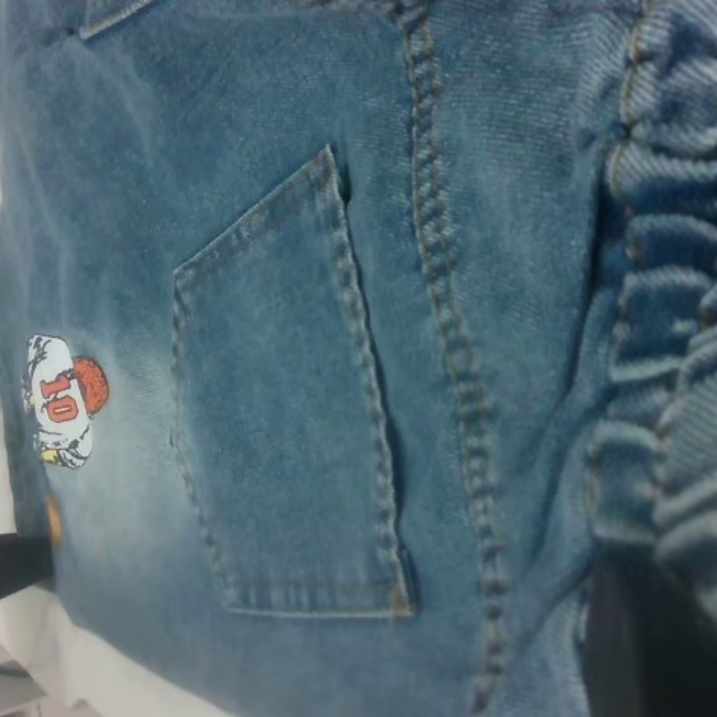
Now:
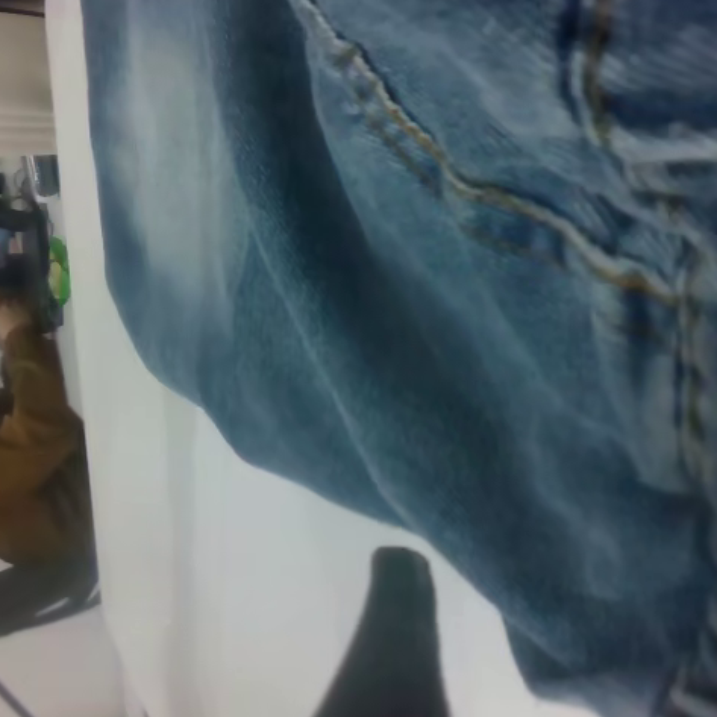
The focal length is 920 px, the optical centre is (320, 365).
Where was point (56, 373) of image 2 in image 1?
out of view
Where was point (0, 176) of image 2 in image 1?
out of view
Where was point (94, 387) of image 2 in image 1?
out of view
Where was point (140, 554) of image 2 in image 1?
out of view
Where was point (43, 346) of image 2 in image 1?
out of view
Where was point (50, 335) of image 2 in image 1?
out of view
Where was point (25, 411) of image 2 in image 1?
out of view
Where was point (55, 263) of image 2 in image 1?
out of view
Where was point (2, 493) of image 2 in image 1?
out of view
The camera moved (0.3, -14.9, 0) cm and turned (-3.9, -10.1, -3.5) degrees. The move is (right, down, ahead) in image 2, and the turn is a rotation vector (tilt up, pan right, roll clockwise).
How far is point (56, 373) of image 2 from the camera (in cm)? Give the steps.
In image 1: out of view, so can't triangulate
Depth by eye ≈ 211.4 cm
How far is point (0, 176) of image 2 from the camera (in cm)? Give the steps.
In image 1: out of view, so can't triangulate
Depth by eye ≈ 305.9 cm
